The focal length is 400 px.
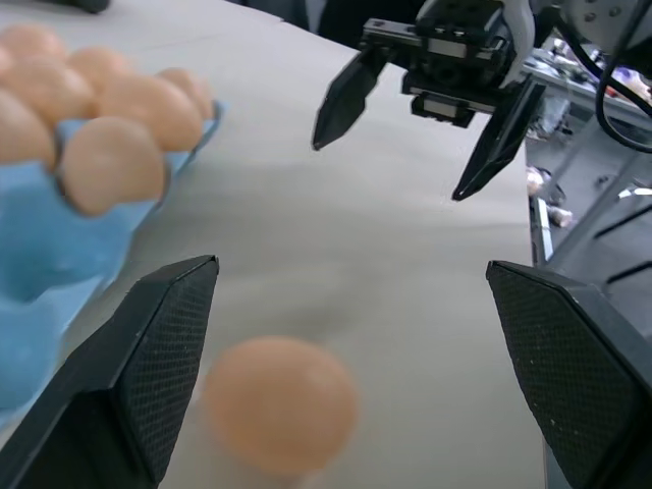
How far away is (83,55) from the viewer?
233mm

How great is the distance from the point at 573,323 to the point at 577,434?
19mm

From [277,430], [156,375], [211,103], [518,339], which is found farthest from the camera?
[211,103]

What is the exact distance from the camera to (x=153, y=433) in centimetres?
6.4

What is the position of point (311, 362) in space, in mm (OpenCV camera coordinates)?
(-5, 40, 139)

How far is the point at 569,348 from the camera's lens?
69mm

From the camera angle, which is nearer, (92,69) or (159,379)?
(159,379)

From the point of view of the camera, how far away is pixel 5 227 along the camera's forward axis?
0.494 feet

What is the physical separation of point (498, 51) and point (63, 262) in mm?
218

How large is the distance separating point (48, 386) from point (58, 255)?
0.126 metres

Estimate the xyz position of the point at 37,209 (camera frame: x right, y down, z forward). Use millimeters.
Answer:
(-115, -15, 158)

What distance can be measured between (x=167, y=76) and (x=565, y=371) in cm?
25.4

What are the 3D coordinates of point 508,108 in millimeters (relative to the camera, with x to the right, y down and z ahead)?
(88, -67, 192)

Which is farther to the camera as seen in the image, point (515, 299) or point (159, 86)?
point (159, 86)

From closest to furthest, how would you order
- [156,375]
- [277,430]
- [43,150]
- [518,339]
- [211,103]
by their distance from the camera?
[156,375], [518,339], [277,430], [43,150], [211,103]

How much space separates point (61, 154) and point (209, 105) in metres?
0.098

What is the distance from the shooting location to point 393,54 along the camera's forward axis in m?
0.226

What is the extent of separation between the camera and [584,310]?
2.65 inches

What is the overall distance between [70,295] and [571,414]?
162 mm

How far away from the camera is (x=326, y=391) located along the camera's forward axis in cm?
13.4

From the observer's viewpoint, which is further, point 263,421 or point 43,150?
point 43,150

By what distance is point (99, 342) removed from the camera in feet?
0.200

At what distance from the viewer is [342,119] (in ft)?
0.756
